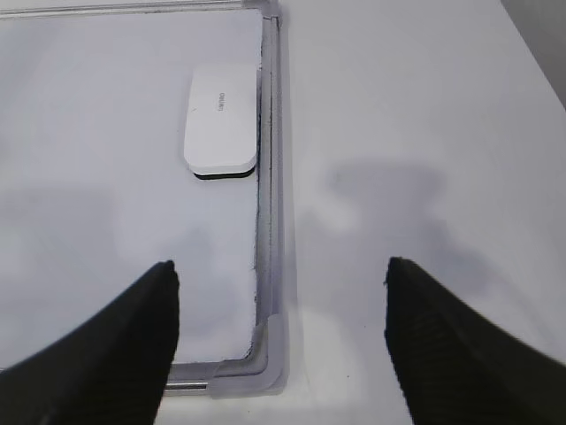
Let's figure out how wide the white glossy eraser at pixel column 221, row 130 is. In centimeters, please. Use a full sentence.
To fit around the white glossy eraser at pixel column 221, row 130, the fingers should spread 6.4 centimeters.
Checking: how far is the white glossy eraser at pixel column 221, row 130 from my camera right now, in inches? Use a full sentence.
Along the camera's viewing axis, the white glossy eraser at pixel column 221, row 130 is 15.2 inches out.
